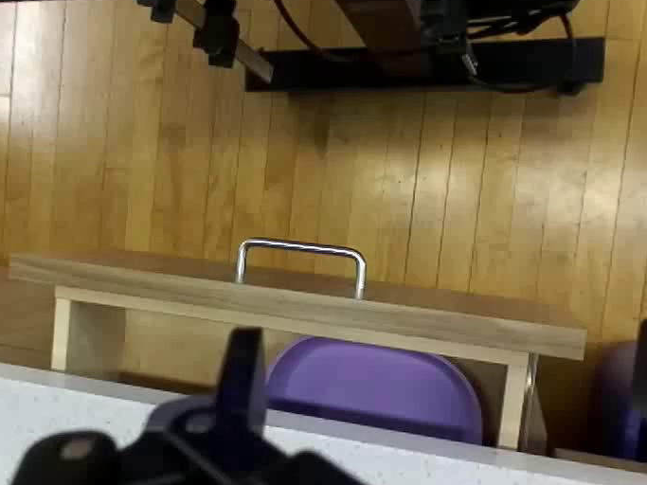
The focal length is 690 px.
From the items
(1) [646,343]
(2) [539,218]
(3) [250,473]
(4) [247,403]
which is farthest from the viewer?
(2) [539,218]

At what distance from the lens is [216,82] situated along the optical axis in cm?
143.6

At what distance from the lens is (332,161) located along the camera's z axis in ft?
4.56

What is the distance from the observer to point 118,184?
1491mm

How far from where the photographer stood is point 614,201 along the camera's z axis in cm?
127.1

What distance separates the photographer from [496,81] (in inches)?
45.00

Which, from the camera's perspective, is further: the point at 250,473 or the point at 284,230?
the point at 284,230

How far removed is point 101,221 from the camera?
1501 millimetres

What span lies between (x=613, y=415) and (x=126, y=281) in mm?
621

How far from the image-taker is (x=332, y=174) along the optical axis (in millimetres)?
1391

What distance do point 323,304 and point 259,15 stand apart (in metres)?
1.02

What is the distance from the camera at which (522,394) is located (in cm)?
47.2

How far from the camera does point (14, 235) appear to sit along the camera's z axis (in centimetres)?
154.6

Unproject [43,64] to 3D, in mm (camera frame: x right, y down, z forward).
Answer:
(-607, -383, 1525)

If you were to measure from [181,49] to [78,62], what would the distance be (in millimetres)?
239

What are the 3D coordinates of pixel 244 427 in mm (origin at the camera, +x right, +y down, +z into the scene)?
(-13, 31, 115)

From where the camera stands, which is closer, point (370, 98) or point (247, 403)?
point (247, 403)

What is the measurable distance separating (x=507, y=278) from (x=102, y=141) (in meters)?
0.89

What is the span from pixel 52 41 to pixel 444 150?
0.87m

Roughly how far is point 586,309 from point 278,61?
723 mm

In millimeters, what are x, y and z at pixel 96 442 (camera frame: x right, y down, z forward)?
(-36, 32, 108)

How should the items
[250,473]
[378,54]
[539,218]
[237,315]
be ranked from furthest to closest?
[539,218], [378,54], [237,315], [250,473]

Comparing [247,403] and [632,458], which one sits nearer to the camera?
[247,403]
